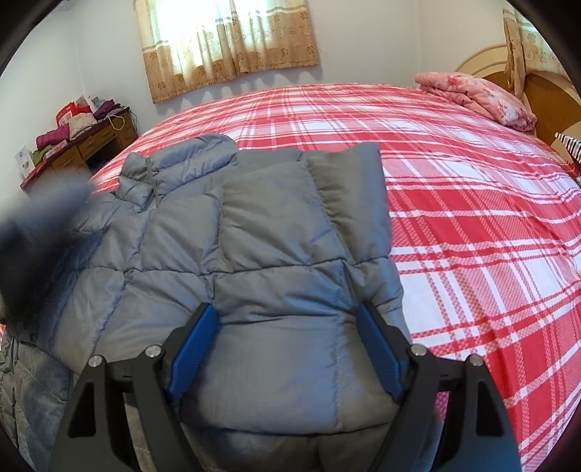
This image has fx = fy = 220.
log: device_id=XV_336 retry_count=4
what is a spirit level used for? it's used to check whether a surface is perfectly horizontal or vertical.
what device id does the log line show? the device id is XV_336.
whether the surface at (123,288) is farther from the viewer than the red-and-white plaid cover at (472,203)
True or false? false
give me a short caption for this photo a gripper over a puffy grey garment on a bed.
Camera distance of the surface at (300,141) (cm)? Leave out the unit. 30.8
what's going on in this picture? a dark grey padded garment is spread out on a bed with a red and white patterned cover, with black and blue gripper fingers reaching in from the bottom of the view.
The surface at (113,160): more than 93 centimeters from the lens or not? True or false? false
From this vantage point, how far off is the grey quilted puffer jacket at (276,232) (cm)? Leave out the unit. 12.6
